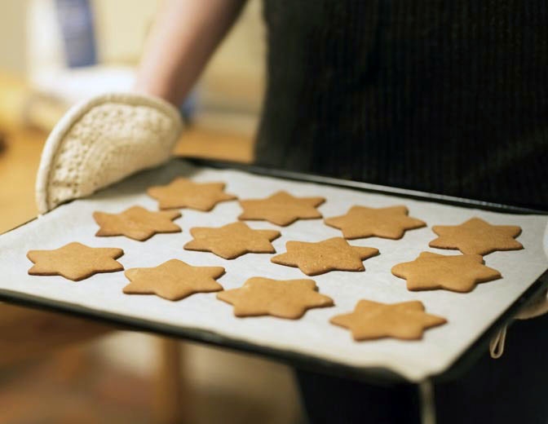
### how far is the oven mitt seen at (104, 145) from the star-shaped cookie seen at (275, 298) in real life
About 11.6 inches.

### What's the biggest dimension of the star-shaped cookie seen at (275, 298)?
About 3.5 inches.

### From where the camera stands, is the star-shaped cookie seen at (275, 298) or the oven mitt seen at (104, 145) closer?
The star-shaped cookie.

